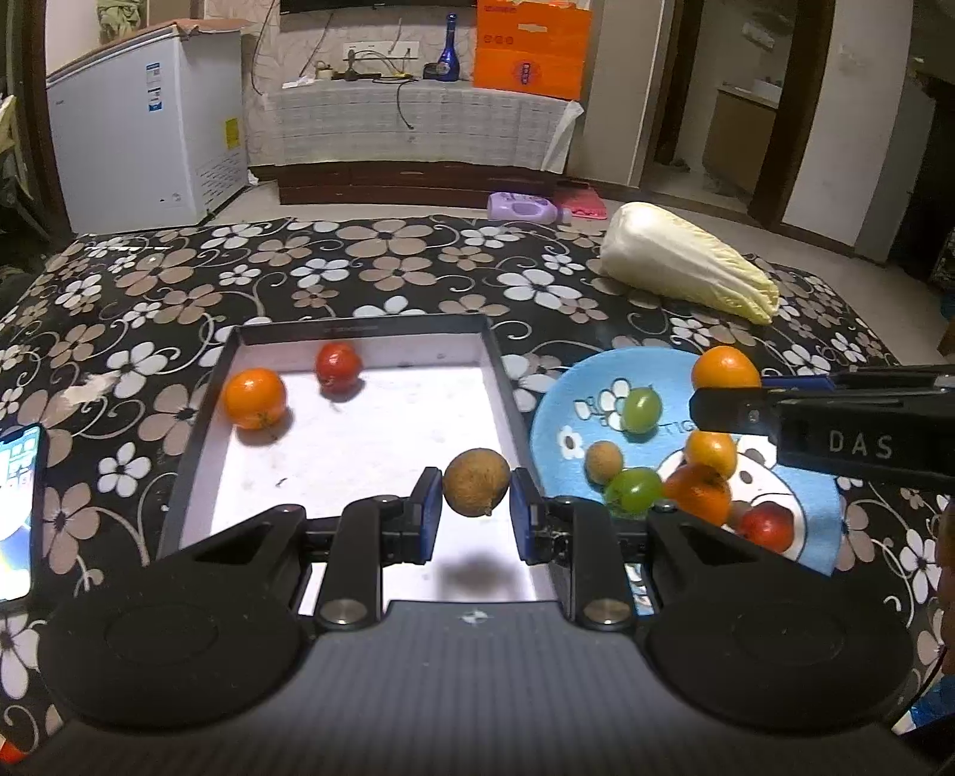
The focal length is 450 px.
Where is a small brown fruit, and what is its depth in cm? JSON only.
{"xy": [603, 461], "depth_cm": 23.5}
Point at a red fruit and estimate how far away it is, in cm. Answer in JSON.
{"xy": [338, 368], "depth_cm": 27.0}
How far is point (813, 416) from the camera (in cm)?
9.8
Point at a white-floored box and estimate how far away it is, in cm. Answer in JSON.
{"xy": [357, 453], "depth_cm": 25.2}
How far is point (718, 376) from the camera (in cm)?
17.4
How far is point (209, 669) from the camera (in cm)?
4.1
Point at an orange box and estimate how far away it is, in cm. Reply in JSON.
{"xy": [529, 47], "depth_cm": 128.7}
